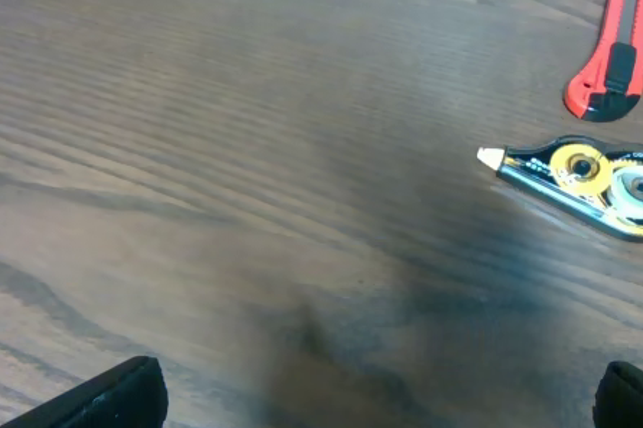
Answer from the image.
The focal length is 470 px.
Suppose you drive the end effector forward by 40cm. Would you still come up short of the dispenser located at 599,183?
no
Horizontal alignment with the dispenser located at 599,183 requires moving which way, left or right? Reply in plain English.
To bring the tool in line with the dispenser located at 599,183, nudge it right.
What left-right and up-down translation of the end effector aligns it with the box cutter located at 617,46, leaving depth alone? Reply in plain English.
Centering the claw on the box cutter located at 617,46 means moving it 14.9cm to the right and 4.1cm up.
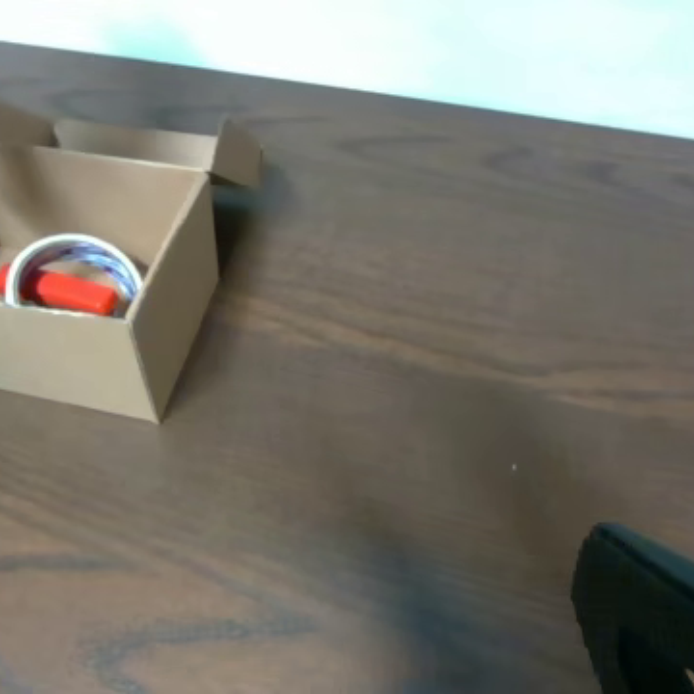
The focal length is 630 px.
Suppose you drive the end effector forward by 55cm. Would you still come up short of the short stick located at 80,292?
no
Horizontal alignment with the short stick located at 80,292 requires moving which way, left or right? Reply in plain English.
To bring the tool in line with the short stick located at 80,292, nudge it left.
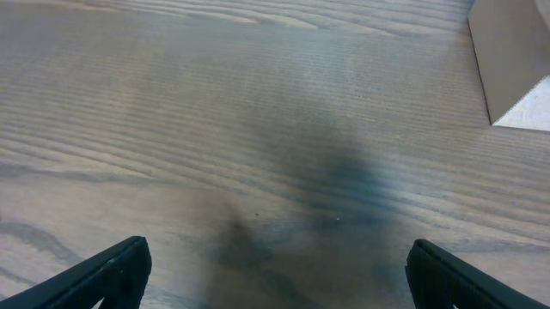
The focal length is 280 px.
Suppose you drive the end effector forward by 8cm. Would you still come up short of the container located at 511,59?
yes
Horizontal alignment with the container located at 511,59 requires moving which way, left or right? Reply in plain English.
To bring the tool in line with the container located at 511,59, nudge it right.
